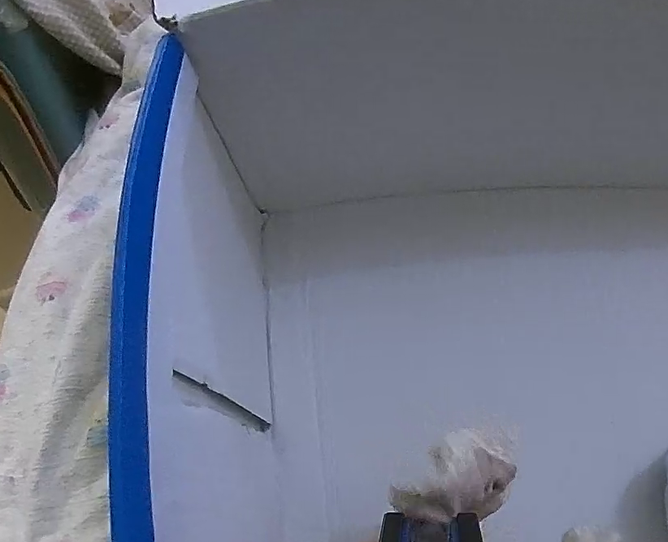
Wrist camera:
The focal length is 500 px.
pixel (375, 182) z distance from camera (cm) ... 23
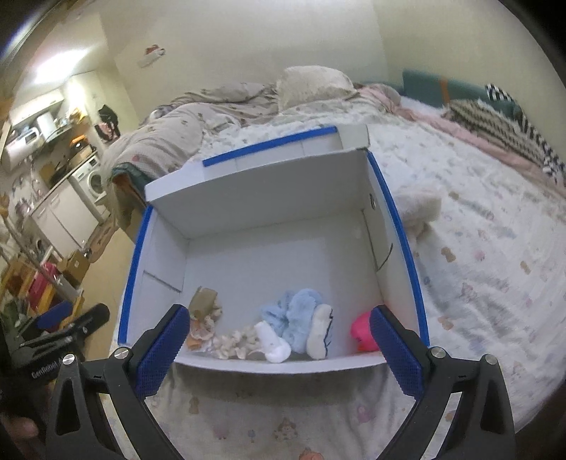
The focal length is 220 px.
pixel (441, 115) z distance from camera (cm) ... 70
